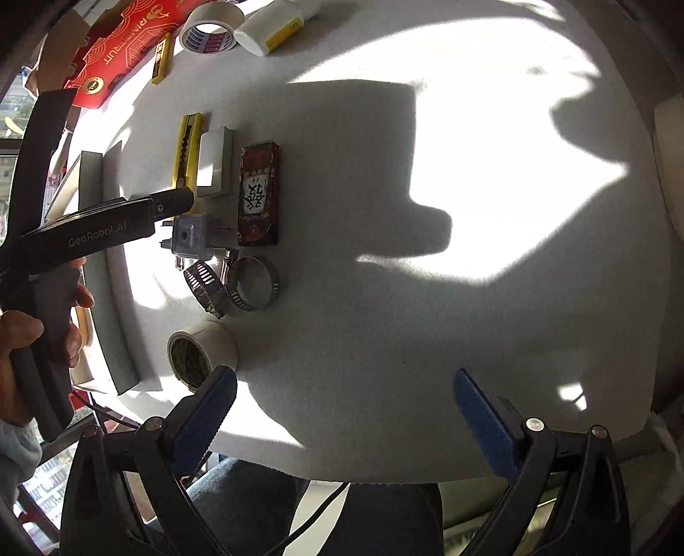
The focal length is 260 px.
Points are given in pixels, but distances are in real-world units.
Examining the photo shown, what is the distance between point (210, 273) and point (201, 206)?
0.054 m

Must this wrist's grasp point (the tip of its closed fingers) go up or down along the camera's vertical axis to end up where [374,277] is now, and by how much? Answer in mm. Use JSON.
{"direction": "up", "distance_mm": 45}

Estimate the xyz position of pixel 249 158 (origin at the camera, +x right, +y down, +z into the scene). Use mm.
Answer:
(-61, -85, 145)

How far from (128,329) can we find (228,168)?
21.0cm

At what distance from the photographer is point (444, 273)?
142mm

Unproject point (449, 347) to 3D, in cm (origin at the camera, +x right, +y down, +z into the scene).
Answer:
(6.3, 3.3, 14.8)

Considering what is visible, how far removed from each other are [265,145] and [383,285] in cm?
11.4

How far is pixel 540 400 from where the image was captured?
0.137m

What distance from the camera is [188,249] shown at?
0.513ft

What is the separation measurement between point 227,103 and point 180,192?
80 millimetres

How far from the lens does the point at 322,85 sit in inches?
5.34

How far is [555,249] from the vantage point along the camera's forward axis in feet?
0.405

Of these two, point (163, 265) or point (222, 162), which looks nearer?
point (222, 162)

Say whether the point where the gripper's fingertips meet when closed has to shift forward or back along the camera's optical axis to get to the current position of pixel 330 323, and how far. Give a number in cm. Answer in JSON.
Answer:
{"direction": "forward", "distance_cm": 3.2}

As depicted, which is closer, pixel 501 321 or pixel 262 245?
pixel 501 321

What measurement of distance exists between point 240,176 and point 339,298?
0.333 feet

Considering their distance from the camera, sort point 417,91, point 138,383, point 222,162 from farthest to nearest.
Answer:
point 138,383 → point 222,162 → point 417,91

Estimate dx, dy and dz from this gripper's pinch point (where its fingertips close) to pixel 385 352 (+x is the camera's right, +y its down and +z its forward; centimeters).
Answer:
(2.4, 0.0, 2.8)

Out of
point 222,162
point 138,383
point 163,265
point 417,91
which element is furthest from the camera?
point 138,383

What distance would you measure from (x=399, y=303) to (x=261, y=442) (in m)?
0.166

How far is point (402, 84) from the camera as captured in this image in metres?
0.126

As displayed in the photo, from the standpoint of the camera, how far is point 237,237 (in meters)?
0.165

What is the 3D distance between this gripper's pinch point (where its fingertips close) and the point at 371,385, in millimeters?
43

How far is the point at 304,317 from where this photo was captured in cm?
16.5

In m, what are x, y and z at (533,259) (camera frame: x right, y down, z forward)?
(0.114, -0.020, 0.128)

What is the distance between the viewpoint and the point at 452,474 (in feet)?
0.524

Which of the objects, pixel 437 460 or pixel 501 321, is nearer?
pixel 501 321
